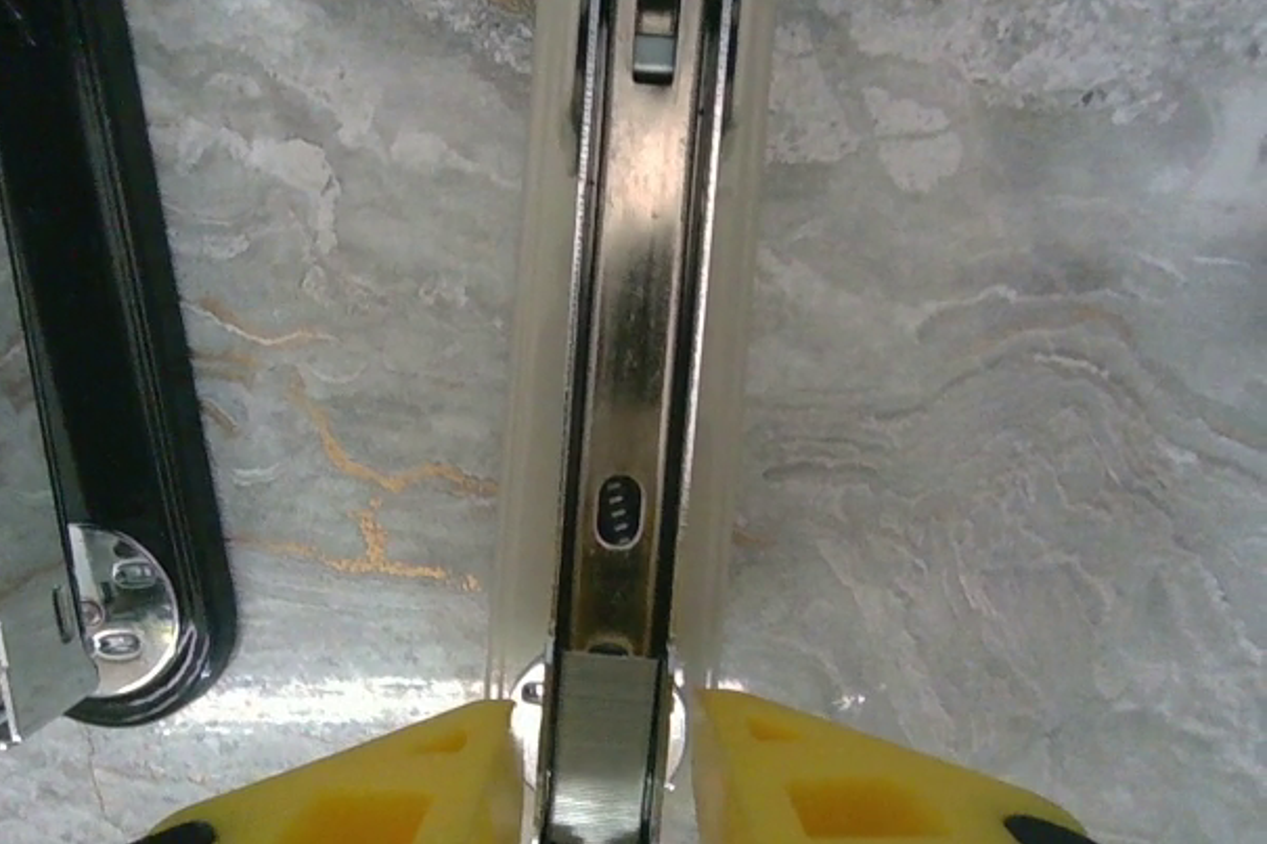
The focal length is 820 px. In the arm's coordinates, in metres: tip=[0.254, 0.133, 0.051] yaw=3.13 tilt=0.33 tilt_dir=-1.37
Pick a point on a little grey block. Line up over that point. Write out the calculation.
Little grey block: at (602, 750)
Where the gripper would land: (613, 702)
Gap right in the image ≈ -0.002 m
Gap up in the image ≈ -0.007 m
Image right, in the arm's axes = (cos(yaw), sin(yaw)) = (cos(3.13), sin(3.13)) = (-1.000, 0.012)
Image up, in the arm's axes = (-sin(yaw), cos(yaw)) = (-0.012, -1.000)
Move = gap right · image right + gap up · image up = -0.002 · (-1.000, 0.012) + (-0.007) · (-0.012, -1.000) = (0.002, 0.007) m
New position = tip + move = (0.254, 0.133) + (0.002, 0.007) = (0.256, 0.140) m
Distance to move = √(0.002² + 0.007²) = 0.007 m
Already lined up (within 0.02 m)? 0.007 < 0.02, so yes
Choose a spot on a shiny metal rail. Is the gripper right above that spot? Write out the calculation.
Shiny metal rail: at (629, 342)
Where the gripper would land: (613, 702)
Gap right in the image ≈ 0.002 m
Gap up in the image ≈ 0.044 m
Image right, in the arm's axes = (cos(yaw), sin(yaw)) = (cos(3.13), sin(3.13)) = (-1.000, 0.012)
Image up, in the arm's axes = (-sin(yaw), cos(yaw)) = (-0.012, -1.000)
Move = gap right · image right + gap up · image up = 0.002 · (-1.000, 0.012) + 0.044 · (-0.012, -1.000) = (-0.003, -0.044) m
New position = tip + move = (0.254, 0.133) + (-0.003, -0.044) = (0.251, 0.089) m
Distance to move = √((-0.003)² + (-0.044)²) = 0.044 m
Lined up (within 0.02 m)? 0.044 ≥ 0.02, so no
